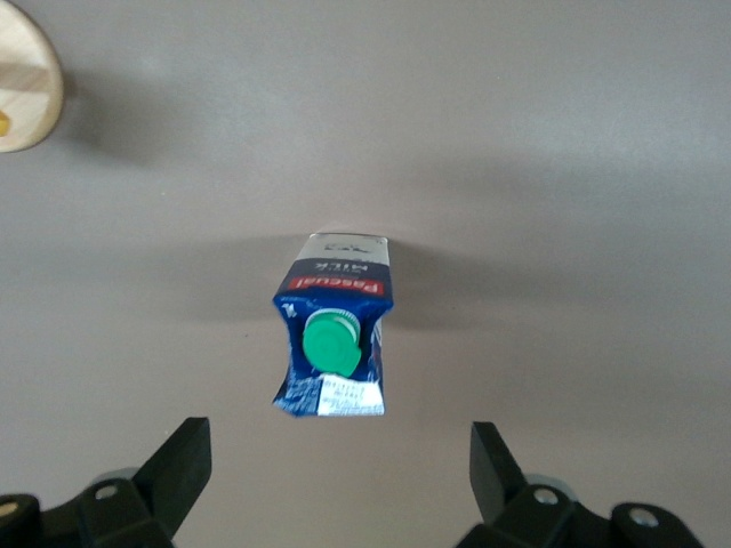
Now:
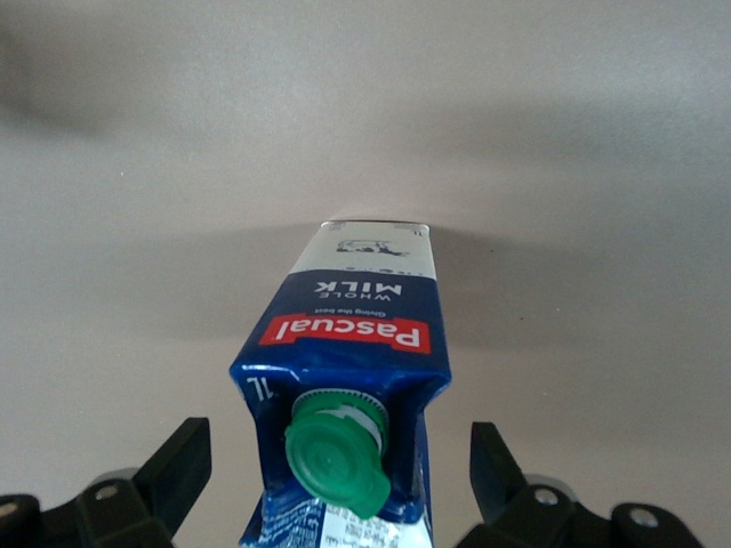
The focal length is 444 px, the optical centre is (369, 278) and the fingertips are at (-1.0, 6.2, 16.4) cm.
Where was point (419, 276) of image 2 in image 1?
[379, 263]
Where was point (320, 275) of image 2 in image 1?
[317, 260]
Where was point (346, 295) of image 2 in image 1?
[334, 269]
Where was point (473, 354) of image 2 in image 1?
[418, 332]
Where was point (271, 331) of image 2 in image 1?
[293, 283]
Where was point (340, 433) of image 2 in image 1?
[334, 329]
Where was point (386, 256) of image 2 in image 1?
[358, 252]
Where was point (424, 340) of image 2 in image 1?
[379, 289]
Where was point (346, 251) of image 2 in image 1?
[331, 249]
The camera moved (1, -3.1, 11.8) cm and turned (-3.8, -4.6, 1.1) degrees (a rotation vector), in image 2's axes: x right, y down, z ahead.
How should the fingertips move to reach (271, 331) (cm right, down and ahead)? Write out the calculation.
Match in image 1: (293, 283)
Lens distortion: small
Without the rotation = (293, 283) rotated by (3.8, 4.6, -1.1) degrees = (329, 255)
Disparity in y = 255 − 331 = -76 px
Pixels from centre = 255 − 278 = -23 px
Depth = (focal length × move down − pixels from centre × move ahead) ÷ disparity = (444 × (-3.1) − (-23) × 11.8) ÷ (-76) = (-1376.4 − (-271.4)) ÷ (-76) = -1105 ÷ (-76) = 14.5 cm
Right of the camera = (x − centre x) × depth ÷ focal length = (271 − 369) × 14.5 ÷ 444 = -3.2 cm
Down from the camera = (y − centre y) × depth ÷ focal length = (331 − 278) × 14.5 ÷ 444 = 1.7 cm
Offset = (right, down, depth) − fingertips = (-3.2, 1.7, 14.5) − (-1.0, 6.2, 16.4) = (-2.2, -4.5, -1.9) cm
Would closing now pinch that exact spot? no
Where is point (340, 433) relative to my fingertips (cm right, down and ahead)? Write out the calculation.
Match in image 1: (334, 329)
Lens distortion: small
Without the rotation = (334, 329) rotated by (3.8, 4.6, -1.1) degrees = (371, 300)
Disparity in y = 300 − 433 = -133 px
Pixels from centre = 300 − 278 = 22 px
Depth = (focal length × move down − pixels from centre × move ahead) ÷ disparity = (444 × (-3.1) − 22 × 11.8) ÷ (-133) = (-1376.4 − 259.6) ÷ (-133) = -1636 ÷ (-133) = 12.3 cm
Right of the camera = (x − centre x) × depth ÷ focal length = (340 − 369) × 12.3 ÷ 444 = -0.8 cm
Down from the camera = (y − centre y) × depth ÷ focal length = (433 − 278) × 12.3 ÷ 444 = 4.3 cm
Offset = (right, down, depth) − fingertips = (-0.8, 4.3, 12.3) − (-1.0, 6.2, 16.4) = (0.2, -1.9, -4.1) cm
Would closing now pinch that exact spot? no
